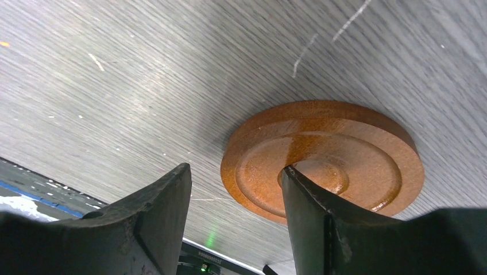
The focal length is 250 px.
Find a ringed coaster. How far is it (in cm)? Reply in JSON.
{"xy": [347, 146], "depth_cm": 12.3}
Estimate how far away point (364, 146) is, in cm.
12.1
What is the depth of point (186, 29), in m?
0.100
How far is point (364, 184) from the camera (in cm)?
14.2
